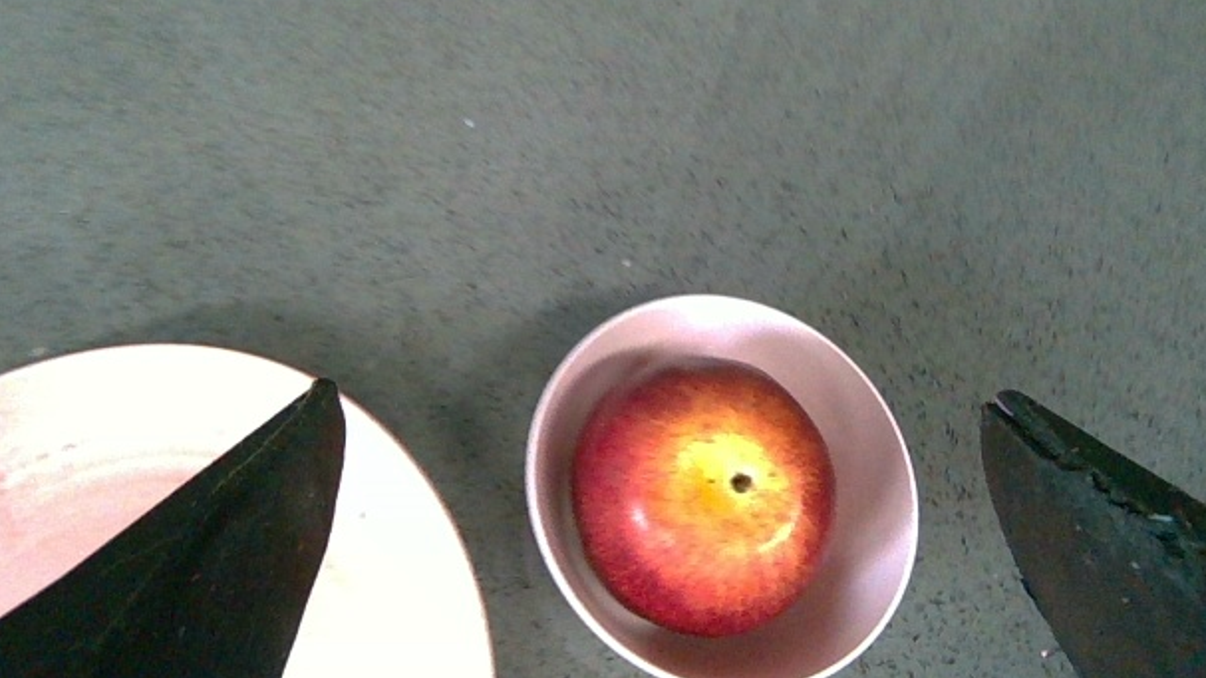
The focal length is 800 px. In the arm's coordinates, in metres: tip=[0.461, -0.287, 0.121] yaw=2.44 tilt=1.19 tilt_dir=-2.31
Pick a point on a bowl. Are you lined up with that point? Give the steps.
Bowl: at (867, 581)
Where the gripper would land if it went straight down: (541, 674)
Offset right in the image ≈ 0.090 m
Offset up in the image ≈ 0.020 m
Image right, in the arm's axes = (cos(yaw), sin(yaw)) = (cos(2.44), sin(2.44)) = (-0.764, 0.645)
Image up, in the arm's axes = (-sin(yaw), cos(yaw)) = (-0.645, -0.764)
Move = offset right × image right + offset up × image up = 0.090 × (-0.764, 0.645) + 0.020 × (-0.645, -0.764) = (-0.082, 0.043) m
New position = tip + move = (0.461, -0.287) + (-0.082, 0.043) = (0.379, -0.244) m
Distance to move = √((-0.082)² + 0.043²) = 0.093 m
Lined up (within 0.02 m)? 0.093 ≥ 0.02, so no
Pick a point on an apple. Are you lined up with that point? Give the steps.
Apple: at (702, 496)
Where the gripper would land if it went straight down: (541, 674)
Offset right in the image ≈ 0.036 m
Offset up in the image ≈ 0.032 m
Image right, in the arm's axes = (cos(yaw), sin(yaw)) = (cos(2.44), sin(2.44)) = (-0.764, 0.645)
Image up, in the arm's axes = (-sin(yaw), cos(yaw)) = (-0.645, -0.764)
Move = offset right × image right + offset up × image up = 0.036 × (-0.764, 0.645) + 0.032 × (-0.645, -0.764) = (-0.048, -0.001) m
New position = tip + move = (0.461, -0.287) + (-0.048, -0.001) = (0.413, -0.288) m
Distance to move = √((-0.048)² + (-0.001)²) = 0.048 m
Lined up (within 0.02 m)? 0.048 ≥ 0.02, so no
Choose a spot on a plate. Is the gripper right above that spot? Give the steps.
Plate: at (386, 615)
Where the gripper would land if it went straight down: (541, 674)
Offset right in the image ≈ -0.048 m
Offset up in the image ≈ 0.014 m
Image right, in the arm's axes = (cos(yaw), sin(yaw)) = (cos(2.44), sin(2.44)) = (-0.764, 0.645)
Image up, in the arm's axes = (-sin(yaw), cos(yaw)) = (-0.645, -0.764)
Move = offset right × image right + offset up × image up = -0.048 × (-0.764, 0.645) + 0.014 × (-0.645, -0.764) = (0.028, -0.042) m
New position = tip + move = (0.461, -0.287) + (0.028, -0.042) = (0.489, -0.329) m
Distance to move = √(0.028² + (-0.042)²) = 0.050 m
Lined up (within 0.02 m)? 0.050 ≥ 0.02, so no
